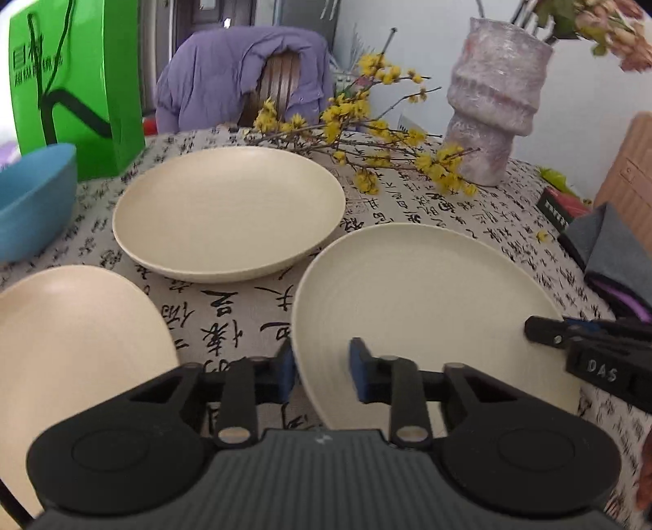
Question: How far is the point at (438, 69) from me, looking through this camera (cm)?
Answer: It's 97.5 centimetres away.

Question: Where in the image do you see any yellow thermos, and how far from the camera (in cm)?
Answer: The camera can't see the yellow thermos from here.

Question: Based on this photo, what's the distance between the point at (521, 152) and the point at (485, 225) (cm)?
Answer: Roughly 56.1 centimetres.

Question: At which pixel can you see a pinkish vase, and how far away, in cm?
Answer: (492, 106), 30.3 centimetres

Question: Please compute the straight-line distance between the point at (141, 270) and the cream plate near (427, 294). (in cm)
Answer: Somewhere around 21.0 centimetres.

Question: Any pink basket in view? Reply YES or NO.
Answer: NO

